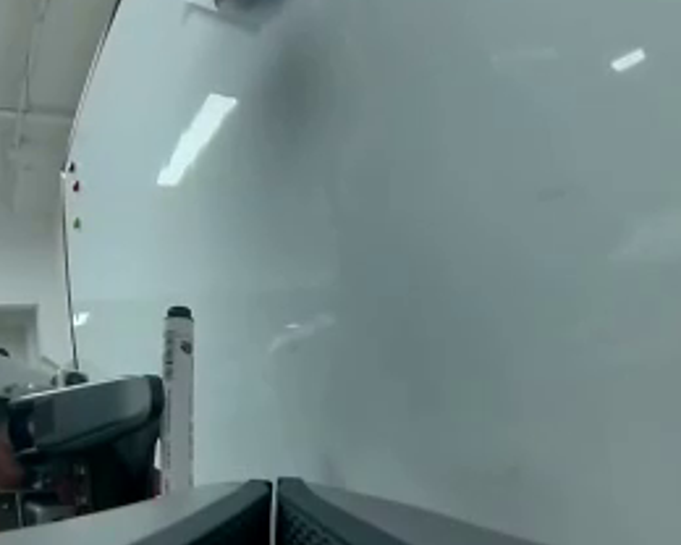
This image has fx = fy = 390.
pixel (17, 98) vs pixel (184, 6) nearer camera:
pixel (184, 6)
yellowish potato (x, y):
Can't see any yellowish potato
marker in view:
Yes
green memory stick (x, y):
Not in this picture
